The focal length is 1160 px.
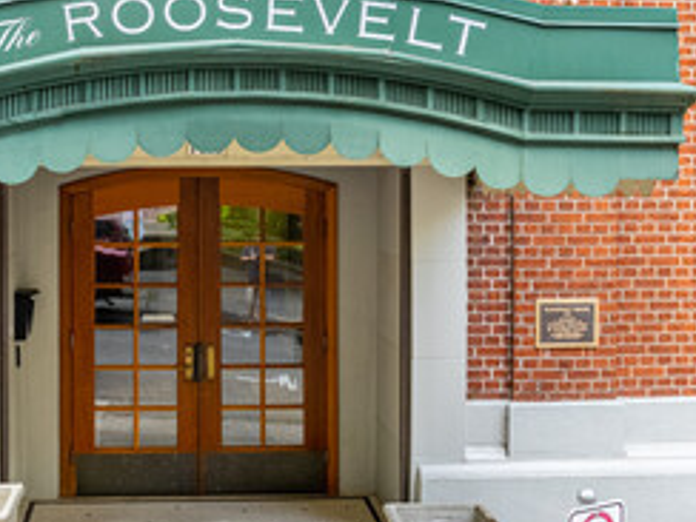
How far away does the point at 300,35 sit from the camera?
17.8 feet

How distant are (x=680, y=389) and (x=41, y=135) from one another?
511cm

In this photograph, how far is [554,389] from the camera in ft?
27.2

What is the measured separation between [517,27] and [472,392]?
321cm

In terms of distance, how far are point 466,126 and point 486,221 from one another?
250cm

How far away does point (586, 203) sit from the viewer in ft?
26.9

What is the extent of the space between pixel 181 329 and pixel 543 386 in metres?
2.67

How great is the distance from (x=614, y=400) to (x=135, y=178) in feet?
12.3

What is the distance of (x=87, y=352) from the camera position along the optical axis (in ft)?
28.4

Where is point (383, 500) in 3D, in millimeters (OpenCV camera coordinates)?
(234, 1716, 8573)

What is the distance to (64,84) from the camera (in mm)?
5360

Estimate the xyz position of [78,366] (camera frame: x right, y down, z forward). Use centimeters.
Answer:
(-204, 80, 863)

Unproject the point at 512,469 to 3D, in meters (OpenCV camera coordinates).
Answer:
(1.08, 1.39, 8.08)

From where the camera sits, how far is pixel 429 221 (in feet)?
26.2

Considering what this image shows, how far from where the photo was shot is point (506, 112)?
229 inches

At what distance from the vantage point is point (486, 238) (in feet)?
26.8

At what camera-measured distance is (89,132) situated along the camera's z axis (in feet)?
17.7

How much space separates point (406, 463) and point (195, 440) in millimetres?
1710
